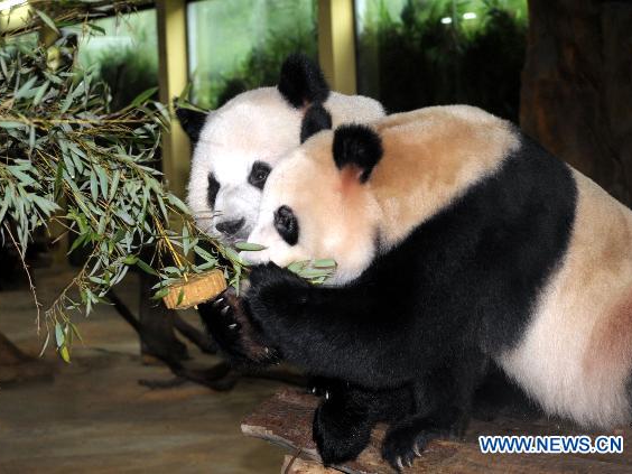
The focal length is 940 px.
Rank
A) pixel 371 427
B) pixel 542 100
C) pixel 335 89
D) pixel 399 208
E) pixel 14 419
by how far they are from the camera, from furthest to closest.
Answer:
pixel 335 89
pixel 14 419
pixel 542 100
pixel 371 427
pixel 399 208

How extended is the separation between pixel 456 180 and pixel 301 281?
0.45 m

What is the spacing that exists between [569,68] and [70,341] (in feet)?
14.3

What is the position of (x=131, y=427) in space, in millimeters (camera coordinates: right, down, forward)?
(-1370, 1416, 6966)

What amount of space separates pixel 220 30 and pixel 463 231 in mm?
8846

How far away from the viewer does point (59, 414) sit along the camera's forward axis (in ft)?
24.2

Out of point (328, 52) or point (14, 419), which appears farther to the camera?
point (328, 52)

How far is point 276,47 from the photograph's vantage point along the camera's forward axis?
9.67 metres

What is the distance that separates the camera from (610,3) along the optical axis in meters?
5.67

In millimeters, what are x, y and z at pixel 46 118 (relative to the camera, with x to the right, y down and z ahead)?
(-615, -271, 2141)

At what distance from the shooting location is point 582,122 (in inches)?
227

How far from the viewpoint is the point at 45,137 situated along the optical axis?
220 centimetres

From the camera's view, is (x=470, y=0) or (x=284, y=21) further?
(x=284, y=21)

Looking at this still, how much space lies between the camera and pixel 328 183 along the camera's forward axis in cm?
230

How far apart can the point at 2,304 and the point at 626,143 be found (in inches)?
345

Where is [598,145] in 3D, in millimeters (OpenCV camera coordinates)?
(1735, -563, 5736)

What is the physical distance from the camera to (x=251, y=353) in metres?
2.82

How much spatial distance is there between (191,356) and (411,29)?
3.65m

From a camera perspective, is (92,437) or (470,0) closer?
(92,437)

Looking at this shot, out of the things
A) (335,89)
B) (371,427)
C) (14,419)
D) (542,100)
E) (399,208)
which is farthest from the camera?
(335,89)

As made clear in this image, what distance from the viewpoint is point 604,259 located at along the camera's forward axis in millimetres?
2398

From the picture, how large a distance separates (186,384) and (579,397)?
595 cm

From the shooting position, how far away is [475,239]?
7.30 feet
